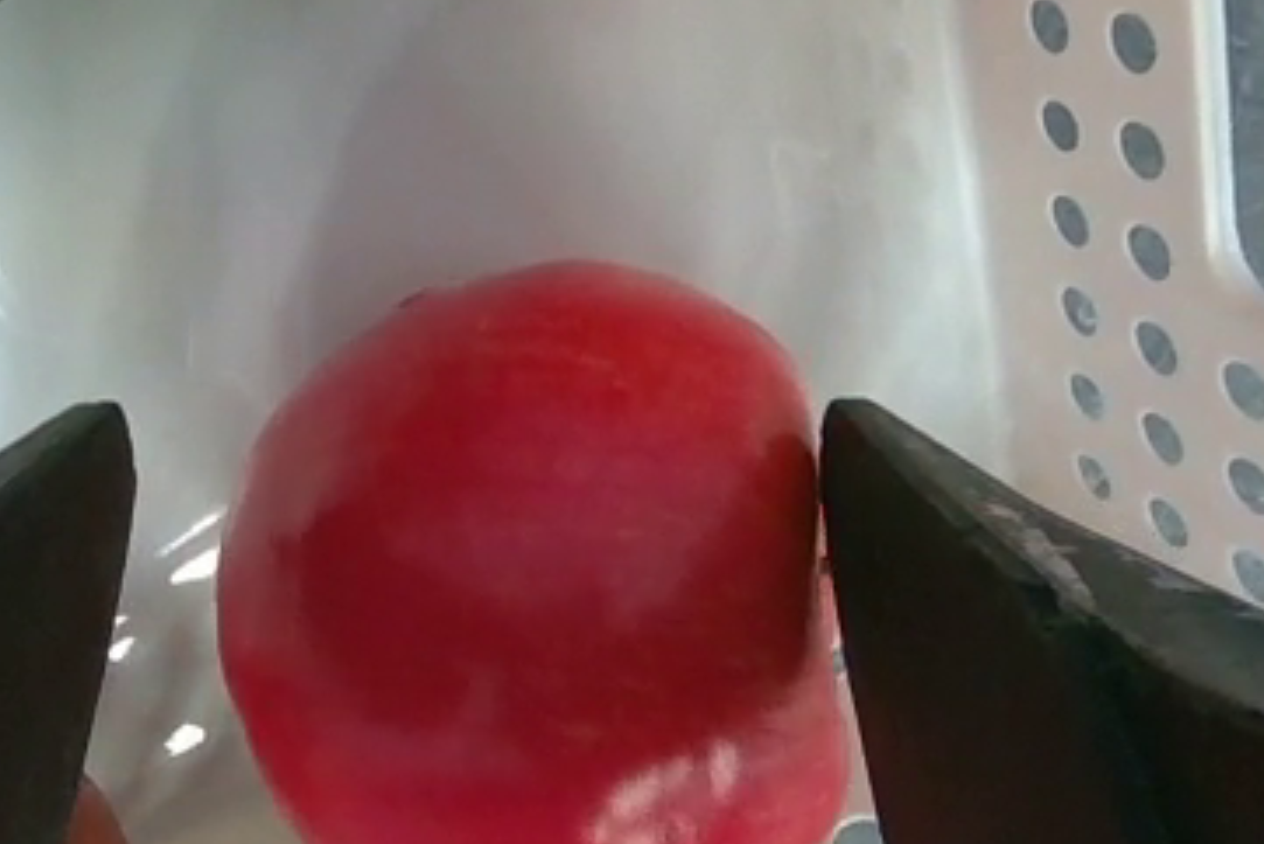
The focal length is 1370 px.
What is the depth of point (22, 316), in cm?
18.4
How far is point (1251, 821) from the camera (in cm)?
6.5
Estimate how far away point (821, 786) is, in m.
0.132
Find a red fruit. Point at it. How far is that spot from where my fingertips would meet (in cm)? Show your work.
Where the fingertips would meet: at (468, 426), depth ≈ 14.9 cm
Red fruit: at (526, 646), depth ≈ 12.3 cm
Ahead = object depth − fingertip depth = 12.3 − 14.9 = -2.6 cm
Right of the fingertips ≈ 0.6 cm
Down from the fingertips ≈ 1.7 cm
Straight-line distance = √(ahead² + right² + down²) = √((-2.6)² + 0.6² + 1.7²) = 3.2 cm
